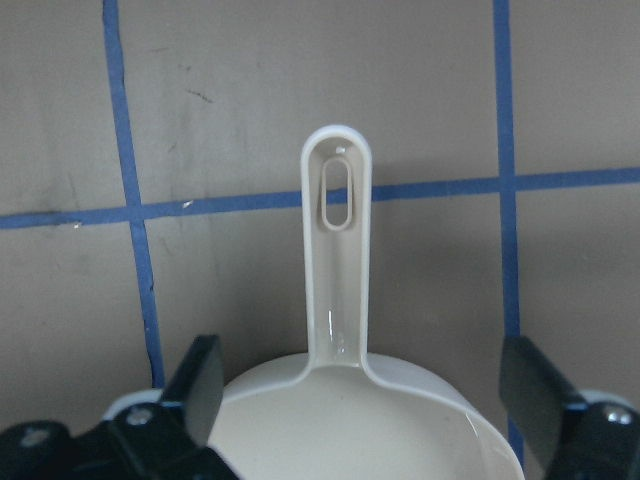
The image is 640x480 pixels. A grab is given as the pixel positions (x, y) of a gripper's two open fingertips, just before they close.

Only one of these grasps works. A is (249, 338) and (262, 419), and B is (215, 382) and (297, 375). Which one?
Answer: A

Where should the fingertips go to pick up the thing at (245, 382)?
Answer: [[270, 350], [281, 404]]

